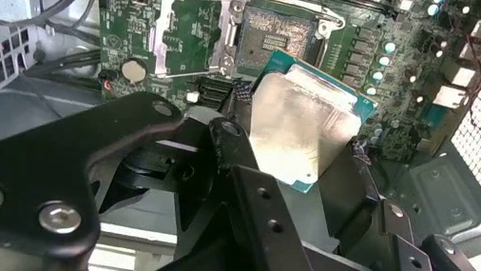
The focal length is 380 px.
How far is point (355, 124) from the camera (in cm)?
14.4
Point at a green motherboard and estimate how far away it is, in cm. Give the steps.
Position in the image: (363, 3)
Edges: (103, 44), (462, 44)
Apparent span = 462 − 103 = 359 px
Real span ≈ 29.6 cm
Distance = focal length × real span ÷ apparent span = 380 × 29.6 ÷ 359 = 31.3 cm
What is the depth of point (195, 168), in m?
0.109
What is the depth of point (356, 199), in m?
0.128
